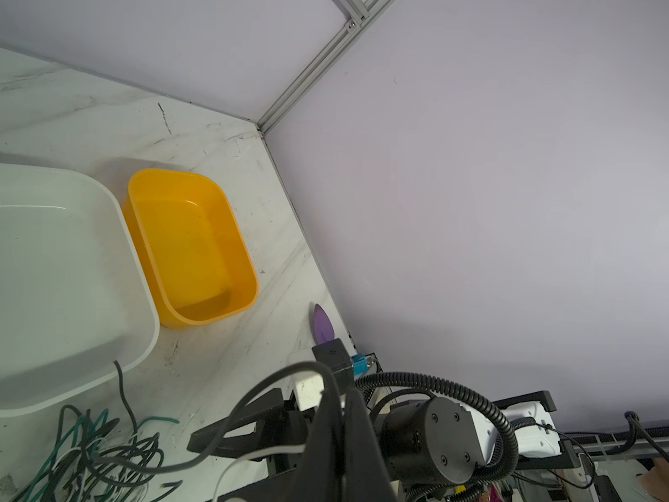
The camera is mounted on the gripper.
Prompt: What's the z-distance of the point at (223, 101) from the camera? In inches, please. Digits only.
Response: 29

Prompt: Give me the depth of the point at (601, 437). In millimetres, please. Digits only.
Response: 557

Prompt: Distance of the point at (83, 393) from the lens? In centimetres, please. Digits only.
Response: 34

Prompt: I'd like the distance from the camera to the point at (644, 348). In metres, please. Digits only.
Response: 0.51

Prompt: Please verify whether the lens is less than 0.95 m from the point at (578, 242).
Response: Yes.

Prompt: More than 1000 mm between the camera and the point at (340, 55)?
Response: No.

